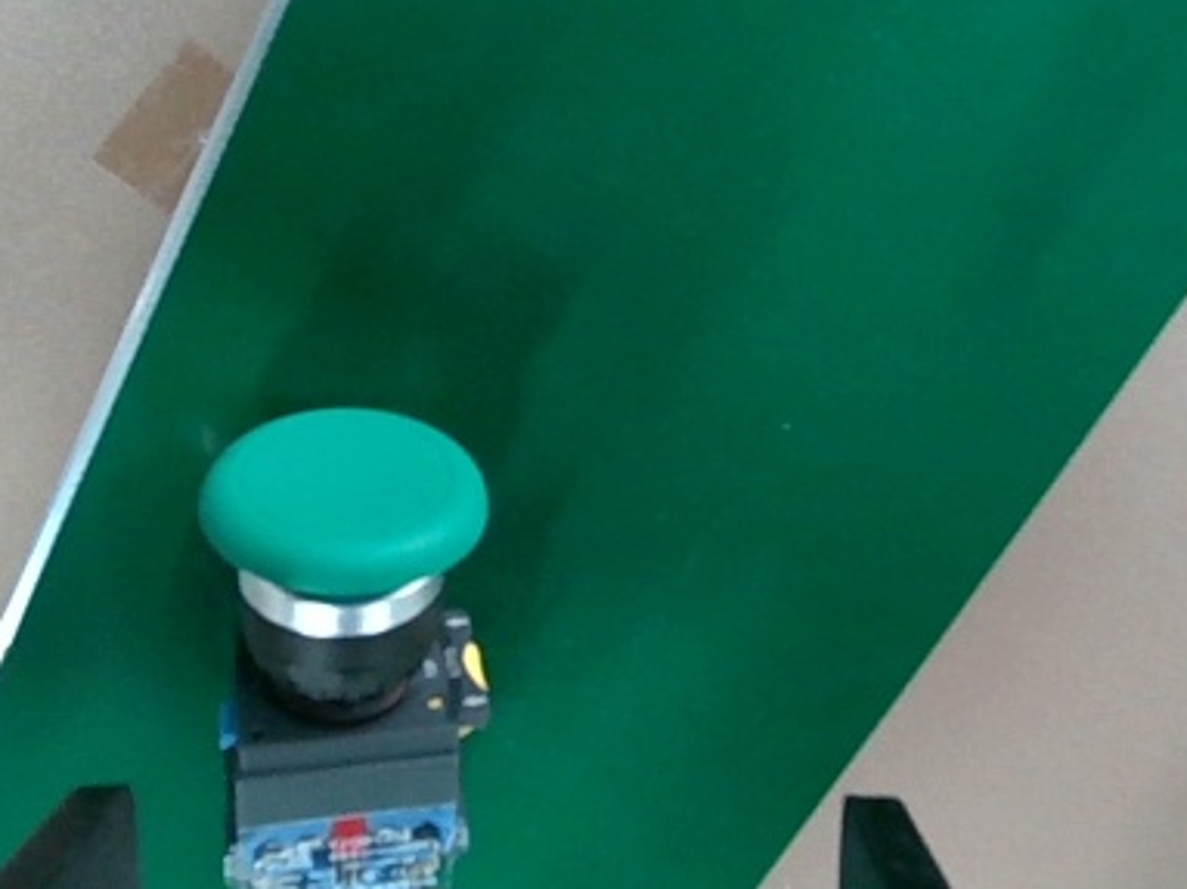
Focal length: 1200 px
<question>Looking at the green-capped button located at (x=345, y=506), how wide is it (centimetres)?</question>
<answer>3.4 cm</answer>
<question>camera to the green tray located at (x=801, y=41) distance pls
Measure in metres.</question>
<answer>0.167 m</answer>
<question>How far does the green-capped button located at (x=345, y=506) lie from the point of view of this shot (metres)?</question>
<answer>0.143 m</answer>
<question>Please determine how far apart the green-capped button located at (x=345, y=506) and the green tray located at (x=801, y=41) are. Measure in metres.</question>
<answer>0.089 m</answer>
